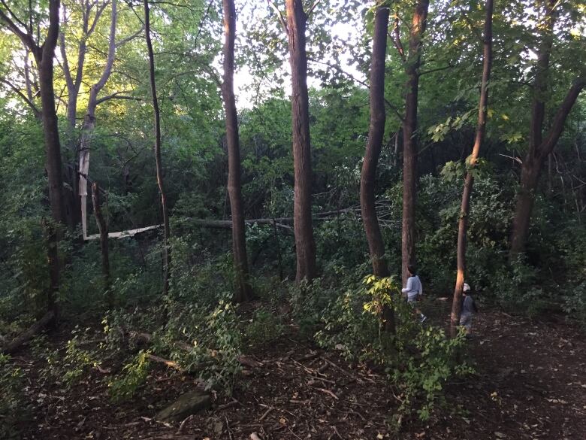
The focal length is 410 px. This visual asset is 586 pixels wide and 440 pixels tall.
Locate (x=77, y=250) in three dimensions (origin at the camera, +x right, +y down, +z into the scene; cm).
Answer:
(-655, 94, 1254)

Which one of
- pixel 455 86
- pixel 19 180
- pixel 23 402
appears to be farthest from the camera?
pixel 19 180

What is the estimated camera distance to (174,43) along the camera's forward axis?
42.4 feet

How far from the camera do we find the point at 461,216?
5227 mm

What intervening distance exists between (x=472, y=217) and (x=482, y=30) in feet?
18.3

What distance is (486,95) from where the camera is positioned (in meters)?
5.11

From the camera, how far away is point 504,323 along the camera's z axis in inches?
331

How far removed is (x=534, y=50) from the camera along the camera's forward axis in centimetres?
759

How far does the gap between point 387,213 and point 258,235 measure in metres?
4.25

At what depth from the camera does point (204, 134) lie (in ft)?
50.7

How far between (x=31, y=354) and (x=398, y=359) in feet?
19.2

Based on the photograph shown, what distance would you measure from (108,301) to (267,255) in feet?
21.3

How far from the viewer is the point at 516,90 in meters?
7.90

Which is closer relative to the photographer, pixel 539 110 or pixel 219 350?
pixel 219 350

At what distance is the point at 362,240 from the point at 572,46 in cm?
686

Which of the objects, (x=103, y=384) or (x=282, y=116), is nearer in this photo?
(x=103, y=384)

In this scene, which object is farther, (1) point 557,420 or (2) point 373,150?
(2) point 373,150

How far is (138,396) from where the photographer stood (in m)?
4.91

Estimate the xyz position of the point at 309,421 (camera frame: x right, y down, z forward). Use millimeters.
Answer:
(183, 2181, 4465)

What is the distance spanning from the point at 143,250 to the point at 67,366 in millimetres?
9118

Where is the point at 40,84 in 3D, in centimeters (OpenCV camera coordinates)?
(-492, -264, 805)

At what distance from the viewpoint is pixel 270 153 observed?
1739 cm

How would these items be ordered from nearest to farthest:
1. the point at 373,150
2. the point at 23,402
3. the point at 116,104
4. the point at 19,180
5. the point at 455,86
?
the point at 23,402 → the point at 373,150 → the point at 455,86 → the point at 19,180 → the point at 116,104
